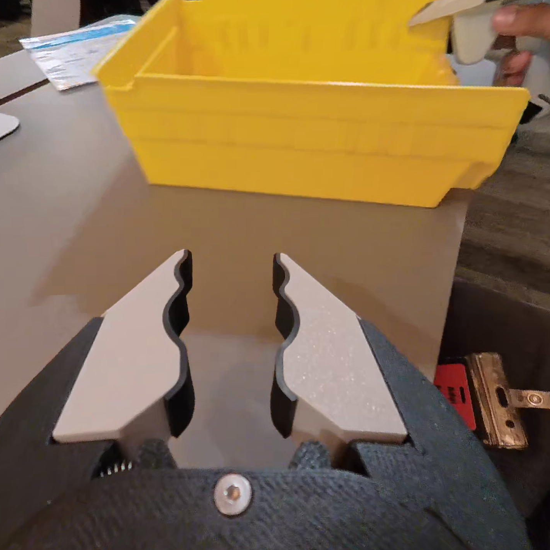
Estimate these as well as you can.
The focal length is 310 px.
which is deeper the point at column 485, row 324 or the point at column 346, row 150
point at column 485, row 324
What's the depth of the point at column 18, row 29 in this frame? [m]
2.969
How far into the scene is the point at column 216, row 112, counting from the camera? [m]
0.229
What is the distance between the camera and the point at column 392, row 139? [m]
0.236
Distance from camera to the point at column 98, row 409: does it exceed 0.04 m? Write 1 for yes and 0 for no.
1
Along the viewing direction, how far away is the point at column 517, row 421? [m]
0.258
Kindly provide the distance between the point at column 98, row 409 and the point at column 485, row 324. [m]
0.341
